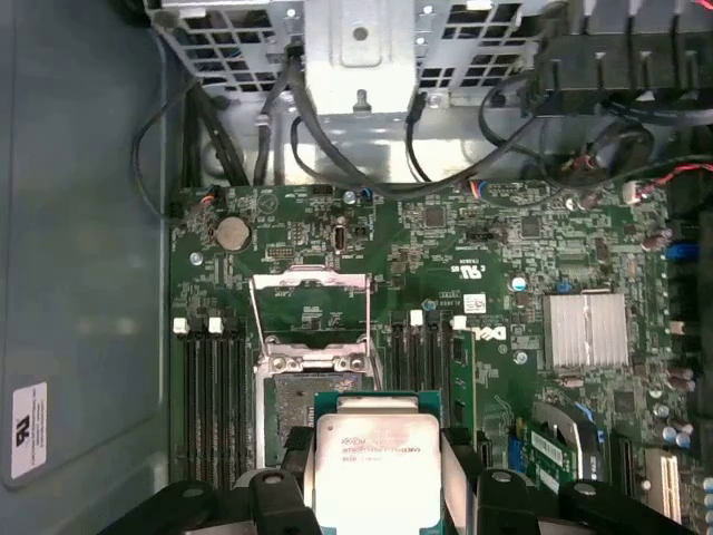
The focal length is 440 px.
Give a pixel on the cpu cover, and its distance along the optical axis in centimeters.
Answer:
(310,303), 26.7 centimeters

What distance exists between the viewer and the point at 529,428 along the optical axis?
0.776 feet

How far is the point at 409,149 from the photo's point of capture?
27.5 cm

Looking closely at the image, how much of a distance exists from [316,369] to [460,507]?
147mm

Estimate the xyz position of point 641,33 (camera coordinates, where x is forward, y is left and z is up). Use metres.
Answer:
(0.197, -0.130, 0.108)

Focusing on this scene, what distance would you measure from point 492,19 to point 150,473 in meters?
0.30

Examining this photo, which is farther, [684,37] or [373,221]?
[373,221]

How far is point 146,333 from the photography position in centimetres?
24.5

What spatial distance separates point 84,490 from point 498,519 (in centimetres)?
18.0

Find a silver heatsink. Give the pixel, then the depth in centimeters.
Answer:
(587, 331), 25.4 centimeters

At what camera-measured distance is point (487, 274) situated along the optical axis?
0.27 meters

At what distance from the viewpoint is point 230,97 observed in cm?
28.8

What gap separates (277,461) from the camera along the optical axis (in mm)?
259

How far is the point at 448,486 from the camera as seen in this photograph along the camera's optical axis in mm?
141

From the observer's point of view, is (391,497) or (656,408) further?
(656,408)

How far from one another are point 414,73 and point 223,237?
14.4 centimetres

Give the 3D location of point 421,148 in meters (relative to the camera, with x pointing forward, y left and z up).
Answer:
(0.285, -0.044, 0.080)

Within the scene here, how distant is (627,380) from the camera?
261 millimetres

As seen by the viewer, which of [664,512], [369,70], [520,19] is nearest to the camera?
[369,70]
